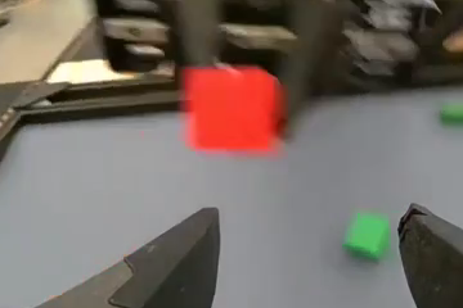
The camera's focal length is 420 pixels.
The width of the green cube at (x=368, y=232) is 0.033 m.
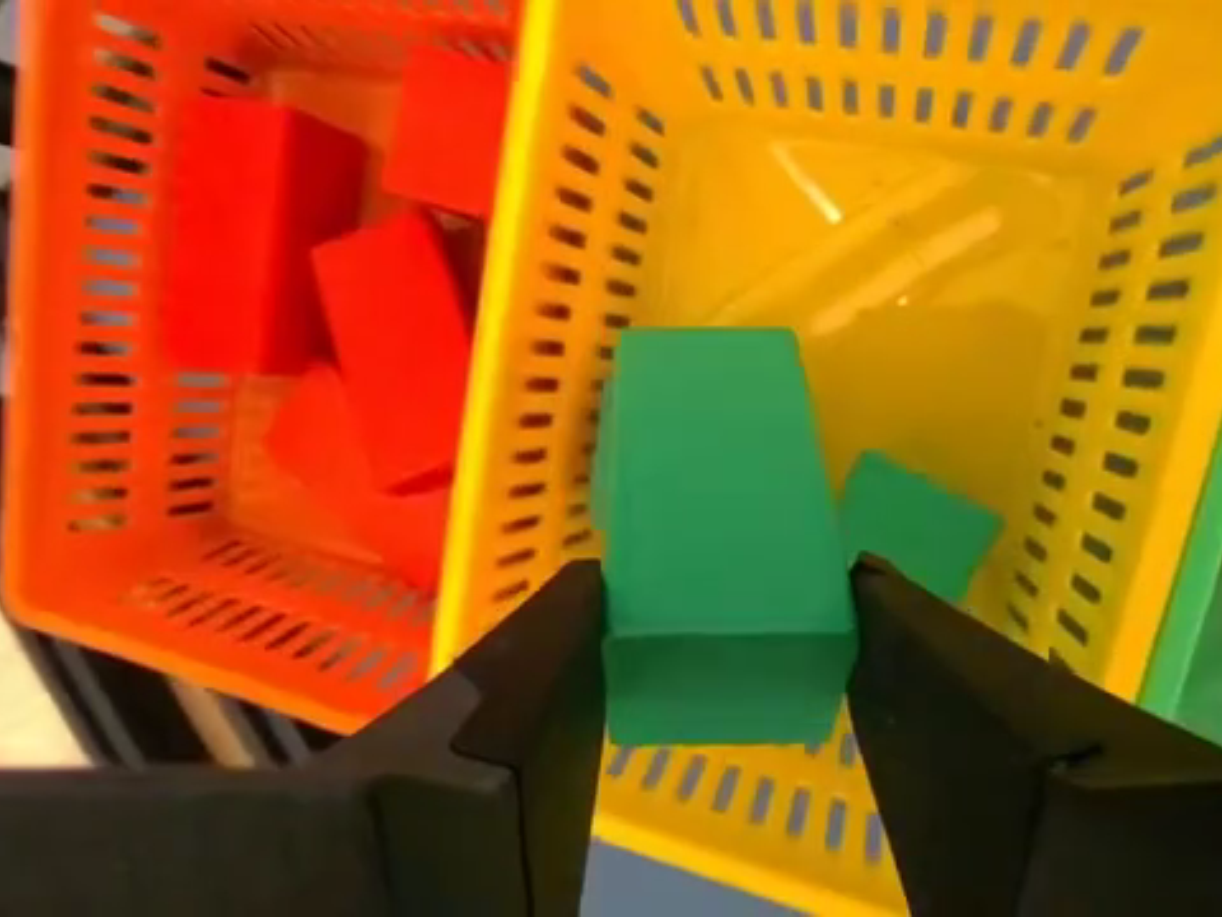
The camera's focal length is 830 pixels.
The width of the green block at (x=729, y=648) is 0.029 m.
